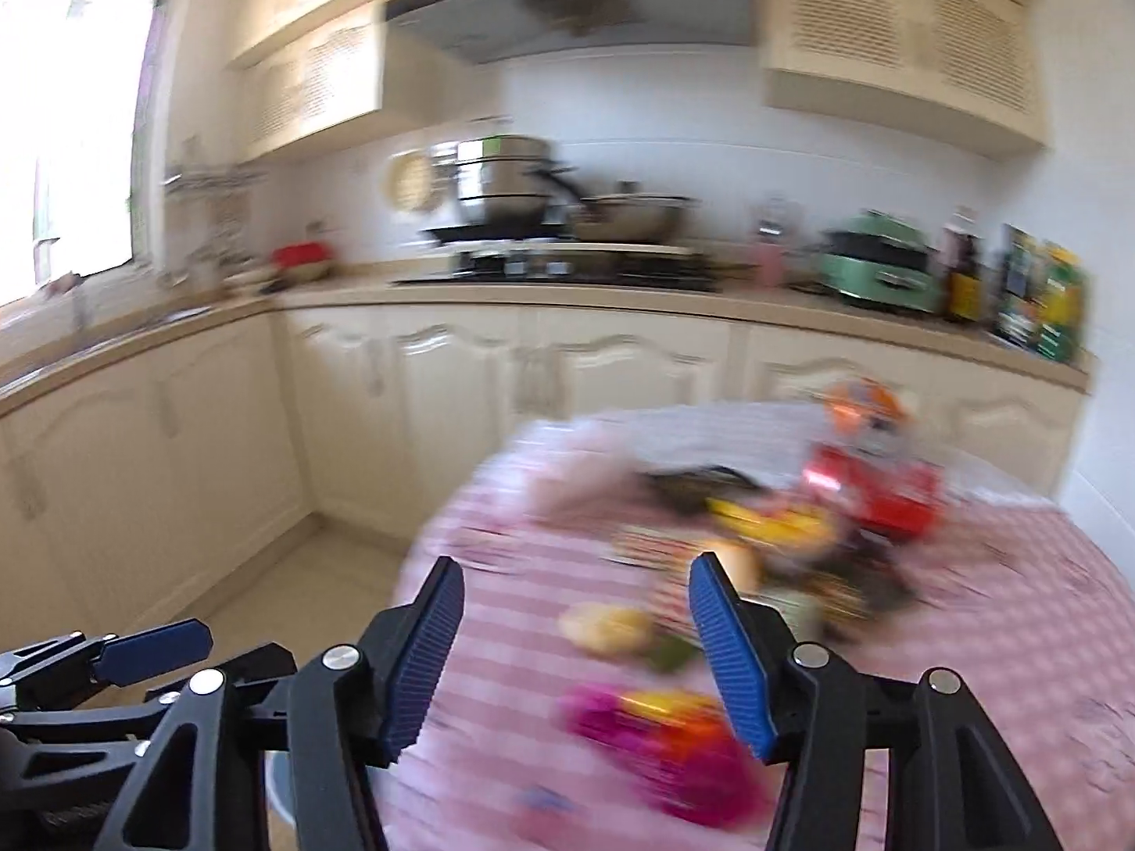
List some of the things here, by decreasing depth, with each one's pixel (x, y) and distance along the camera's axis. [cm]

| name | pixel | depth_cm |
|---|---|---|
| stainless steel steamer pot | [499, 178] | 107.9 |
| black gas stove | [570, 262] | 100.8 |
| green rice cooker | [878, 258] | 78.0 |
| clear plastic bag | [551, 471] | 32.3 |
| red plastic package | [896, 499] | 26.5 |
| yellow bread bun | [601, 631] | 22.2 |
| magenta plastic package | [707, 778] | 13.5 |

